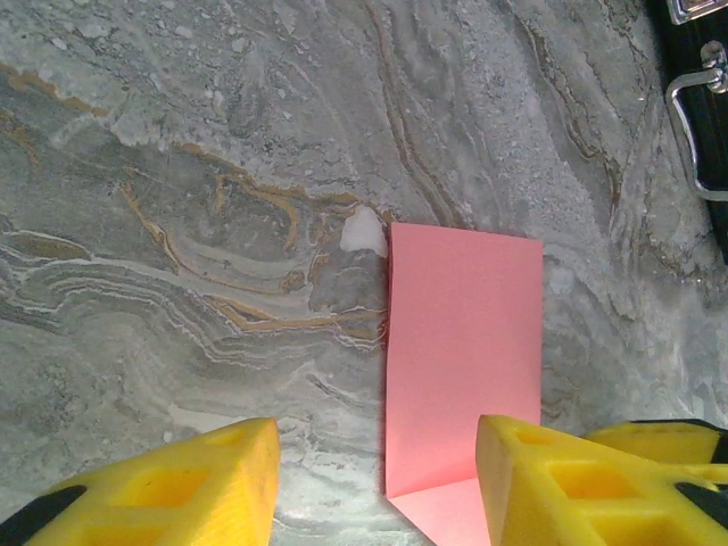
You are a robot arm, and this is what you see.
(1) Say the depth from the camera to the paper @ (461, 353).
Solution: 189 millimetres
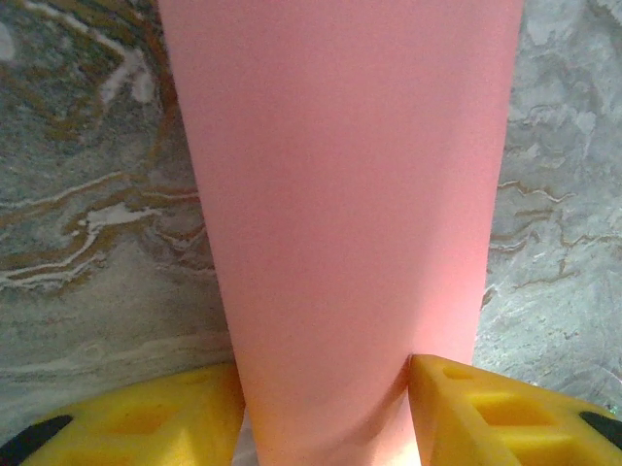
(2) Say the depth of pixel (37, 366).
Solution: 68 millimetres
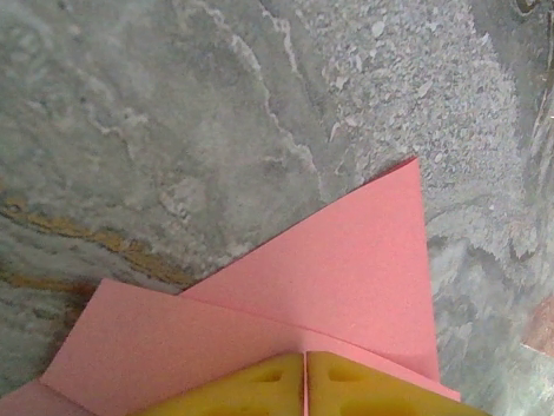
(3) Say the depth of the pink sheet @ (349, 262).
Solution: 96 millimetres
